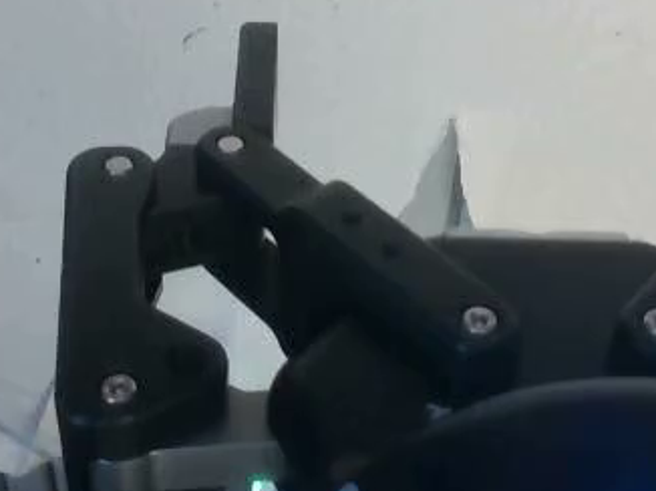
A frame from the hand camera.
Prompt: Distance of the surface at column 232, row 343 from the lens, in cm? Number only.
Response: 84.2

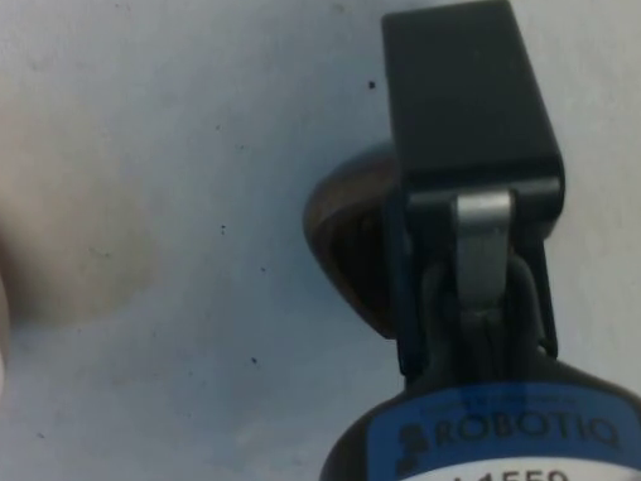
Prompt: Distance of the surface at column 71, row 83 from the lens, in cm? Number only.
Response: 25.5

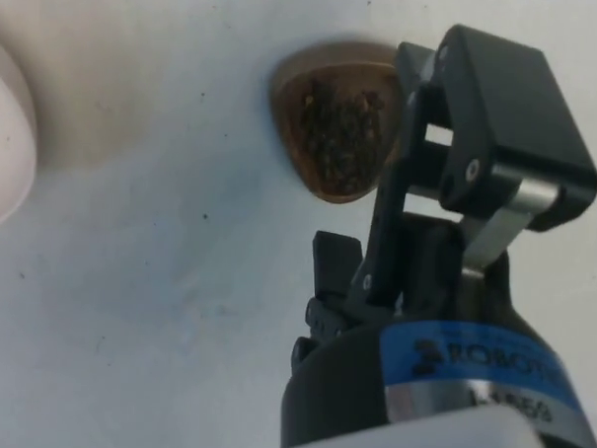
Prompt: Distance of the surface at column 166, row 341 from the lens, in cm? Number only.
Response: 44.1

